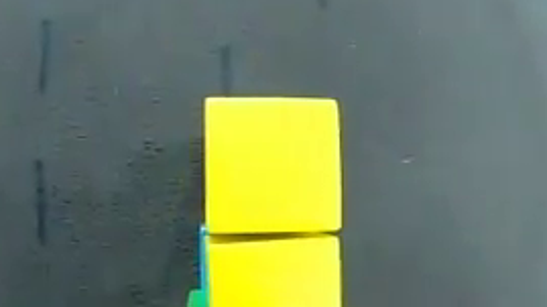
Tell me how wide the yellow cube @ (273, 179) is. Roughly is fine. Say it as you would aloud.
Three centimetres.
